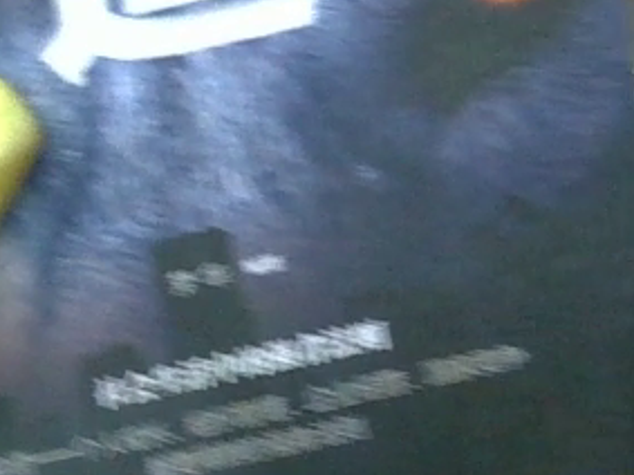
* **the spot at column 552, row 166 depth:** 13.8 cm
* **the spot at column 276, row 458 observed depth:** 14.1 cm
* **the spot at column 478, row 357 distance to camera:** 13.7 cm
